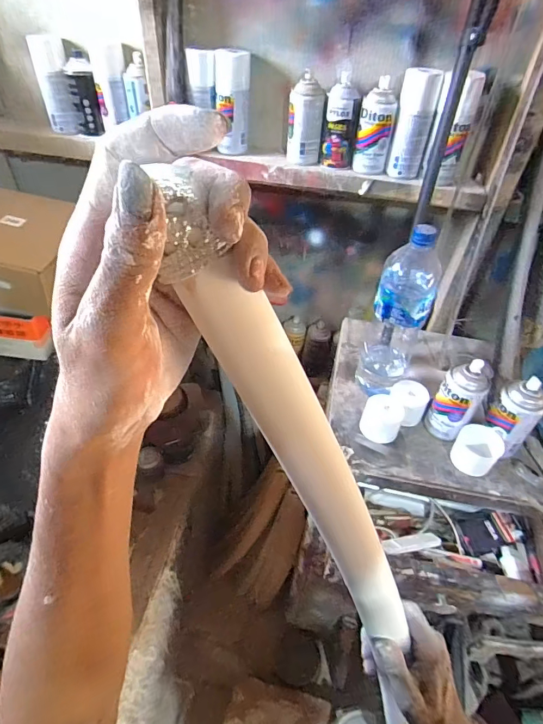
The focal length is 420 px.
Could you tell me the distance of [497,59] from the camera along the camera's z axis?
2.262ft

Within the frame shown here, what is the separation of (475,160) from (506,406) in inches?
18.58

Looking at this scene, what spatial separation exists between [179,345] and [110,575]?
5.45 inches

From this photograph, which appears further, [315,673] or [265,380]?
[315,673]

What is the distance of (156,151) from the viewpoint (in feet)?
0.499

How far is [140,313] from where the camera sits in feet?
0.505

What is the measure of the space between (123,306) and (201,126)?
6.8cm

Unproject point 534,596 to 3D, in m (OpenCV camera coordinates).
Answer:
(0.376, 0.337, 0.596)

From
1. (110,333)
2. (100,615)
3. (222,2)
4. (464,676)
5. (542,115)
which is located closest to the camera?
(110,333)

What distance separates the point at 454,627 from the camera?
3.234 ft

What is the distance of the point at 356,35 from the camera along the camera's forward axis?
28.59 inches

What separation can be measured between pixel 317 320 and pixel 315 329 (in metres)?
0.024

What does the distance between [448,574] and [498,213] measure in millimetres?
649

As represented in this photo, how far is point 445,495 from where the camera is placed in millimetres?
679

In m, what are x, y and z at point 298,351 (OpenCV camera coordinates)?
(0.079, -0.030, 1.194)

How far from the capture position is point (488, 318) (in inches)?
37.93

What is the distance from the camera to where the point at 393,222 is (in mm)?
931

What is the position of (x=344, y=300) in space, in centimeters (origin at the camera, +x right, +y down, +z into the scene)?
(19.2, -16.3, 109.7)

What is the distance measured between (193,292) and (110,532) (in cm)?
13.9

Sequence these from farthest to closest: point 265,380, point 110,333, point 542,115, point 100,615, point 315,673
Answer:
point 315,673, point 542,115, point 100,615, point 265,380, point 110,333

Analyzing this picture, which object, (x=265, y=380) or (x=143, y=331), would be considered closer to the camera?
(x=143, y=331)

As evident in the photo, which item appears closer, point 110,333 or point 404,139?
point 110,333

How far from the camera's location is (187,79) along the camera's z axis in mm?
787
